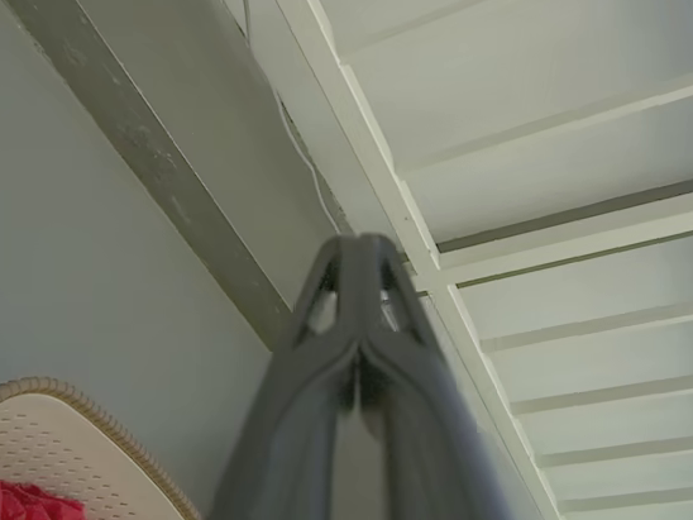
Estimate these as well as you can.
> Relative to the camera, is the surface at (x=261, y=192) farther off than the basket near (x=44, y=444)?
yes
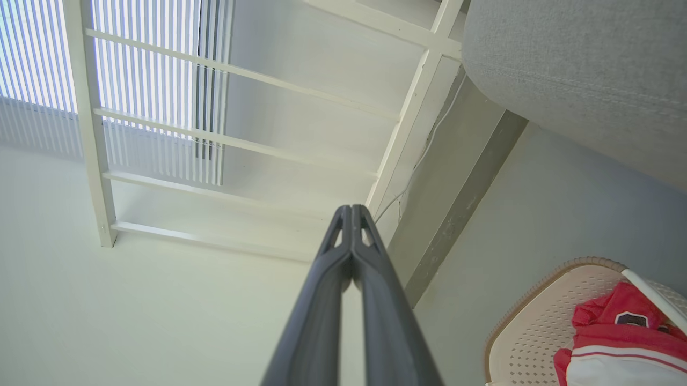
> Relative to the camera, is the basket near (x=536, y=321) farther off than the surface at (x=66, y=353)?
no
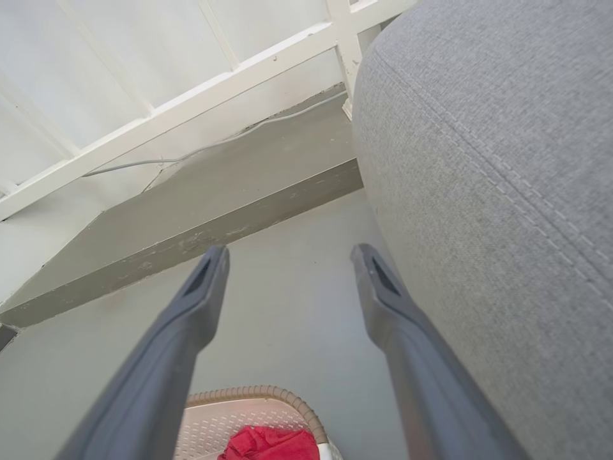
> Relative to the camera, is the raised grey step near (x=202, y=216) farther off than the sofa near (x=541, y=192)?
yes
